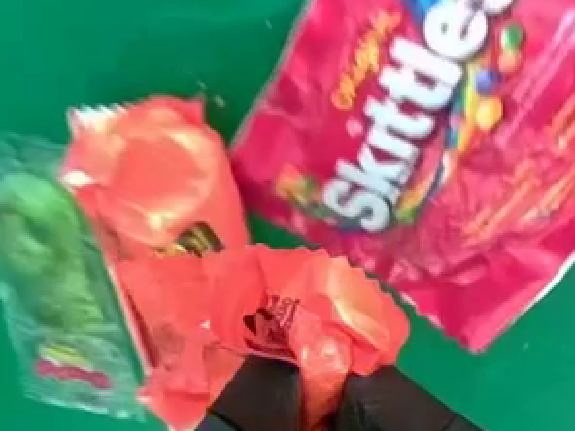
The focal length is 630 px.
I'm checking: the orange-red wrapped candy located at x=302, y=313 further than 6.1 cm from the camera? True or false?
true
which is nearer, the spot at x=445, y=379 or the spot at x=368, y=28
spot at x=368, y=28
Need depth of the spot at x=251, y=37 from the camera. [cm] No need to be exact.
13
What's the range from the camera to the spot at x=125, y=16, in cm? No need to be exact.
14
